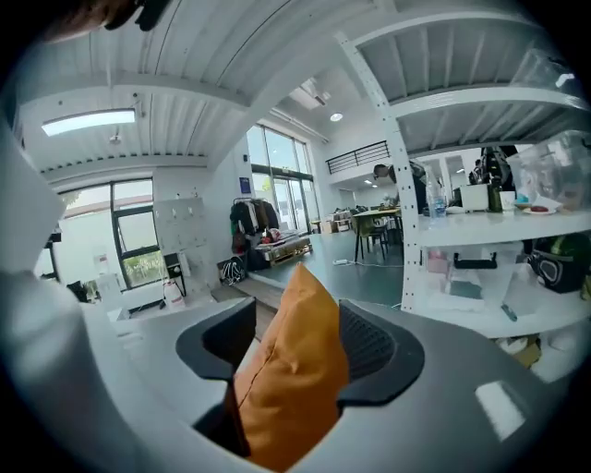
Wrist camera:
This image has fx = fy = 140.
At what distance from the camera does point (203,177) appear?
It's about 2668 mm away.
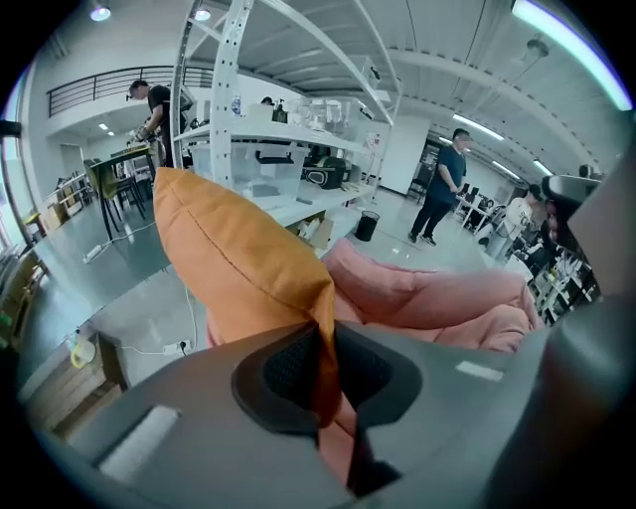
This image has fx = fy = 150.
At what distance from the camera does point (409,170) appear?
It's about 4285 mm away.
